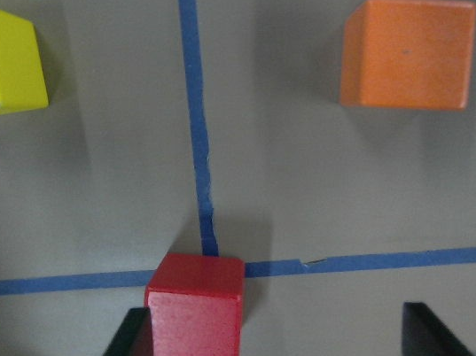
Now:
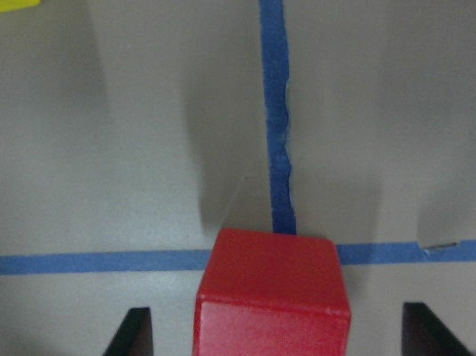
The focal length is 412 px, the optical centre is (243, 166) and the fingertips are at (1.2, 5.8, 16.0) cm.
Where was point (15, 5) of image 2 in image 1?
[31, 107]
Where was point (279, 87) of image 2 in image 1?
[203, 158]
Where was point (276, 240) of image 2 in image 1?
[204, 259]
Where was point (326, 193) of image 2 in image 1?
[237, 227]
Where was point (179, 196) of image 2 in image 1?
[138, 231]
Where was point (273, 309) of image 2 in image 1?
[195, 297]
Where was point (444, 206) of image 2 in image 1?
[314, 234]
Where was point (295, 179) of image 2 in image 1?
[216, 217]
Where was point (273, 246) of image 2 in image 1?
[201, 263]
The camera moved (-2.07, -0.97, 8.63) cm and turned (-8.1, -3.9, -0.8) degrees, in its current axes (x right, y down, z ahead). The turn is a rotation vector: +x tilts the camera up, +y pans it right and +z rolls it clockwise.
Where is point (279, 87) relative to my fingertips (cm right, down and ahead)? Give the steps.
Match in image 1: (203, 158)
Lens distortion: small
With the camera's turn undone = (203, 158) rotated by (8.1, 3.9, 0.8) degrees = (231, 99)
Parallax in x = 231 − 279 = -48 px
Pixels from centre = 231 − 243 = -12 px
Depth = (focal length × move right − pixels from centre × move ahead) / parallax = (412 × (-2.07) − (-12) × 8.63) / (-48) = (-852.84 − (-103.56)) / (-48) = -749.28 / (-48) = 15.6 cm
Right of the camera = (x − centre x) × depth / focal length = (279 − 243) × 15.6 / 412 = 1.4 cm
Down from the camera = (y − centre y) × depth / focal length = (87 − 166) × 15.6 / 412 = -3.0 cm
From the fingertips = (right, down, depth) − fingertips = (1.4, -3.0, 15.6) − (1.2, 5.8, 16.0) = (0.2, -8.8, -0.4) cm
If I closed now, would that point be between the fingertips? no
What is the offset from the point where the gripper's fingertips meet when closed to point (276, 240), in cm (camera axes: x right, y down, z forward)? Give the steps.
Match in image 1: (204, 259)
Lens distortion: small
With the camera's turn undone = (204, 259) rotated by (8.1, 3.9, 0.8) degrees = (232, 199)
Parallax in x = 232 − 276 = -44 px
Pixels from centre = 232 − 243 = -11 px
Depth = (focal length × move right − pixels from centre × move ahead) / parallax = (412 × (-2.07) − (-11) × 8.63) / (-44) = (-852.84 − (-94.93)) / (-44) = -757.91 / (-44) = 17.2 cm
Right of the camera = (x − centre x) × depth / focal length = (276 − 243) × 17.2 / 412 = 1.4 cm
Down from the camera = (y − centre y) × depth / focal length = (240 − 166) × 17.2 / 412 = 3.1 cm
From the fingertips = (right, down, depth) − fingertips = (1.4, 3.1, 17.2) − (1.2, 5.8, 16.0) = (0.2, -2.7, 1.2) cm
If I closed now, would that point be between the fingertips? no
